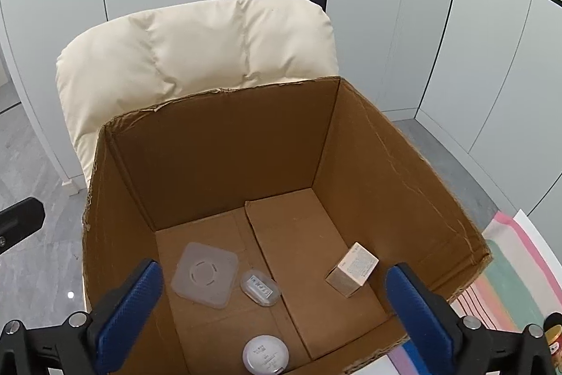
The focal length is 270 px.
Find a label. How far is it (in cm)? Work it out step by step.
Pixel: (261, 287)
Edges: (249, 277), (270, 296)
Apparent size = sqrt((270 - 249)**2 + (296 - 277)**2) = 28 px
Actual size ~ 3.7 cm
Distance = focal length * actual size / apparent size = 270 * 3.7 / 28 = 35.7 cm
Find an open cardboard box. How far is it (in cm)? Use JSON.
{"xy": [359, 155], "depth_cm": 32.8}
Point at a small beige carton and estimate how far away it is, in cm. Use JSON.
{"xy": [353, 269], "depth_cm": 32.3}
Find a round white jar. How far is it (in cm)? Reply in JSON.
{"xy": [265, 355], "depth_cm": 27.5}
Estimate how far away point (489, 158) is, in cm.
100.5
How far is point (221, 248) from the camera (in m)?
0.386
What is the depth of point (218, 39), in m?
0.411
